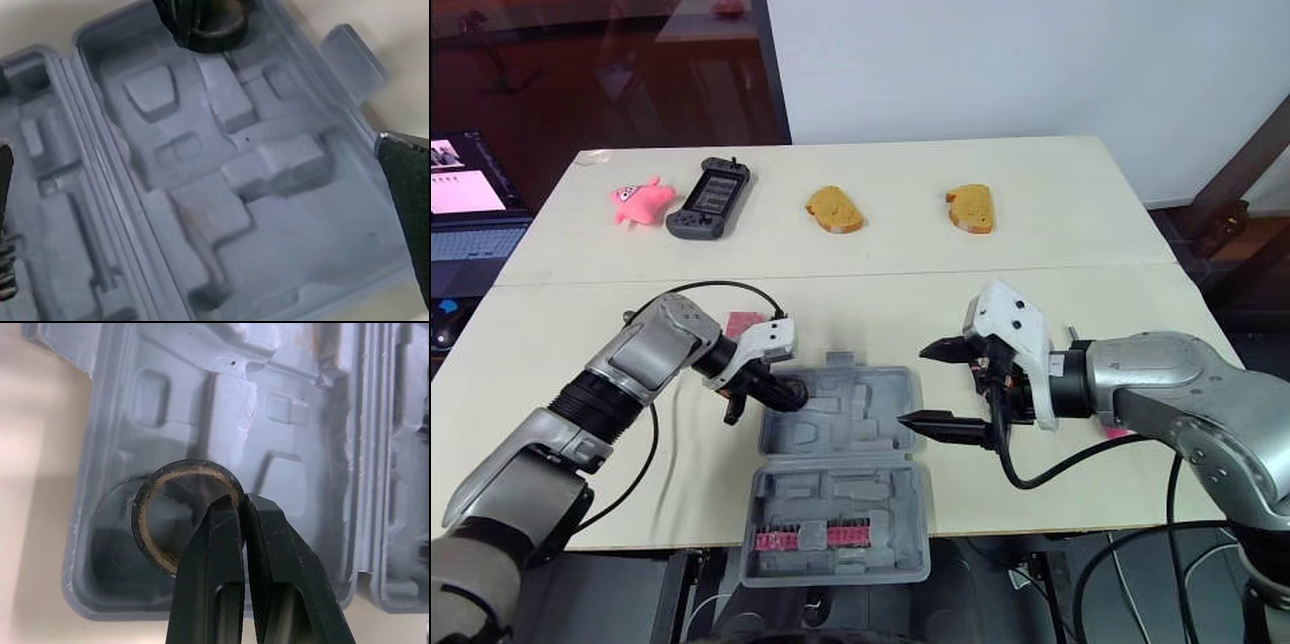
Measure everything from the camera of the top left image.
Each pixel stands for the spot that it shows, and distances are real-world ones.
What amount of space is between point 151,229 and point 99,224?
1.03 inches

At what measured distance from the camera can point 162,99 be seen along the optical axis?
299 mm

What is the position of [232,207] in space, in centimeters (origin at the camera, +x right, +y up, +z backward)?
(0.8, -2.3, -26.9)

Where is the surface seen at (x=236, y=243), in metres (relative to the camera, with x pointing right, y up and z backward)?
(0.010, -0.039, -0.265)

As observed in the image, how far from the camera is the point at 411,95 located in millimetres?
295

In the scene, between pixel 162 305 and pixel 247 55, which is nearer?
pixel 162 305

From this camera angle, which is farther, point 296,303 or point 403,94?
point 403,94

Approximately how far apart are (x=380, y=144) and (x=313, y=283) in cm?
15.4

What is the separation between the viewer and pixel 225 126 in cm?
28.4

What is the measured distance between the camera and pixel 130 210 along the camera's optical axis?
26.1 centimetres

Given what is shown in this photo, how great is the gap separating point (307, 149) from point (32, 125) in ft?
0.499

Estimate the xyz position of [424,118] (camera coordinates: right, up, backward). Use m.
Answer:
(0.107, 0.022, -0.288)

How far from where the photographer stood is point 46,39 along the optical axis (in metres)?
0.333

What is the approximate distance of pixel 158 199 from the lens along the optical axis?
26.6 cm

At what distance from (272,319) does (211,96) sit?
11.7 centimetres

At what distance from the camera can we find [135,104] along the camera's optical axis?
0.300m

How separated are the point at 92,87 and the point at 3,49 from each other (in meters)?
0.083

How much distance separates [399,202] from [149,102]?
214mm

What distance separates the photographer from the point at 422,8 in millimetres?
319

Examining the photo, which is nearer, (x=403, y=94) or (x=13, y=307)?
(x=13, y=307)

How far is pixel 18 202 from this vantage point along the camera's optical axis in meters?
0.278
